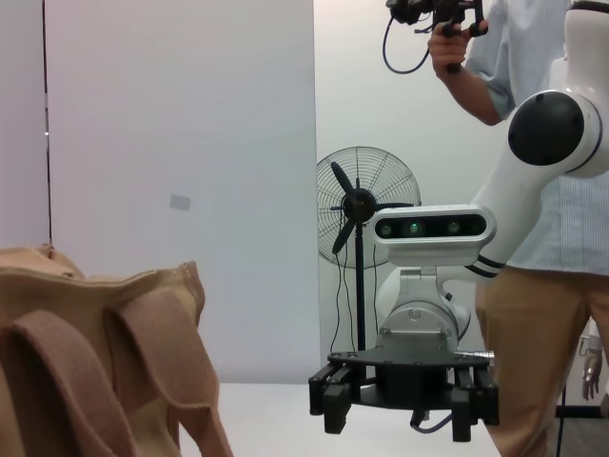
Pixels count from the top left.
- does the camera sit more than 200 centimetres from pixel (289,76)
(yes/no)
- No.
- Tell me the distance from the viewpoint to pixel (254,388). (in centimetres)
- 83.8 centimetres.
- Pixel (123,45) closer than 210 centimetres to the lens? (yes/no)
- Yes.
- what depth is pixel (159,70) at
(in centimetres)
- 88.9 centimetres.
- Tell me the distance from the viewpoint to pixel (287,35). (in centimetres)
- 86.5 centimetres.
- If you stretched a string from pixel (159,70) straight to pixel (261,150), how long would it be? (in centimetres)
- 20.2 centimetres.
